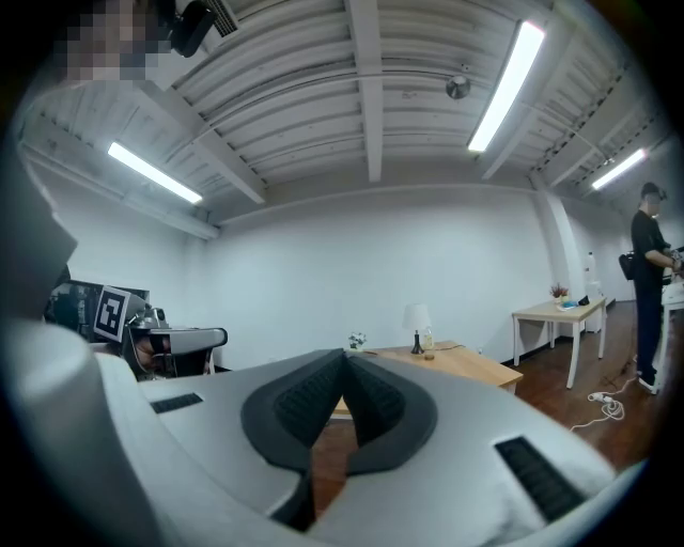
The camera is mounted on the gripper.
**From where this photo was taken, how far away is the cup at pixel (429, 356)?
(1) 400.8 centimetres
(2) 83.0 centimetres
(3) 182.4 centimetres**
(2)

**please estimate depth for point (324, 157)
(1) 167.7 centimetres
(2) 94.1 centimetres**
(1)

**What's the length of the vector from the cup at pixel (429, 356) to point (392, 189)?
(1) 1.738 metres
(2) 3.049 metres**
(1)

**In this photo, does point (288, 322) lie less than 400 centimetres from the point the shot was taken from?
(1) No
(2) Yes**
(2)

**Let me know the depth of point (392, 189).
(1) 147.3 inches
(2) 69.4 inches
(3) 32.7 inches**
(2)

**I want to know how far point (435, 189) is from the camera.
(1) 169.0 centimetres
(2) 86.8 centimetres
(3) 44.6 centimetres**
(1)

